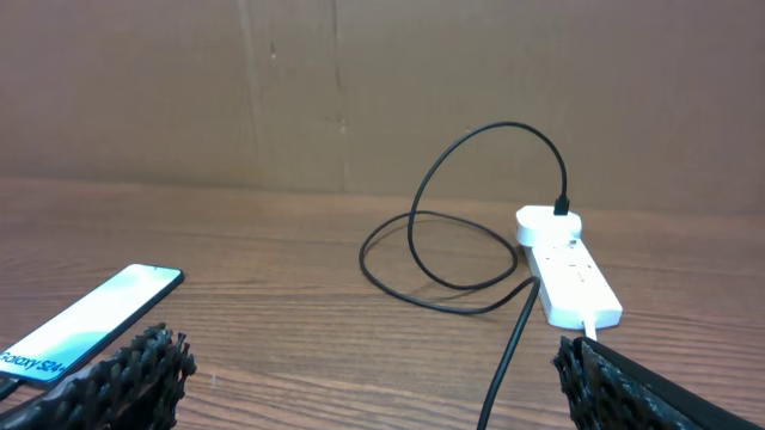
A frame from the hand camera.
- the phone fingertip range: 15 inches.
